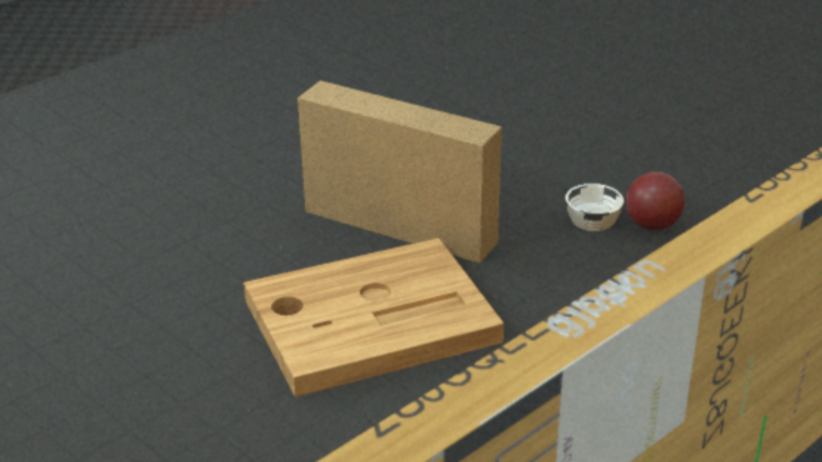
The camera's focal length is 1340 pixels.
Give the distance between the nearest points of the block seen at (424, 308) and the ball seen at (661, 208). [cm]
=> ~19 centimetres.
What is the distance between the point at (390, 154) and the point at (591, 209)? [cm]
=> ~22 centimetres.
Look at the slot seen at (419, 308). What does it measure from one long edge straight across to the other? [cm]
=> ~2 centimetres.
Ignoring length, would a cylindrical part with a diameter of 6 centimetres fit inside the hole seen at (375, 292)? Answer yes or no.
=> No.
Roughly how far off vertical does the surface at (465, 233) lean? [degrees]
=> ~0°.
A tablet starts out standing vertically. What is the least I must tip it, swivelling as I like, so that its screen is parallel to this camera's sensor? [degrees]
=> ~33°.
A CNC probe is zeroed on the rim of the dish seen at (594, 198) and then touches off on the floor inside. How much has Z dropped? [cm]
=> ~2 centimetres.
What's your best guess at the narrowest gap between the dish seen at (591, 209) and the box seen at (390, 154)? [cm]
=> ~8 centimetres.
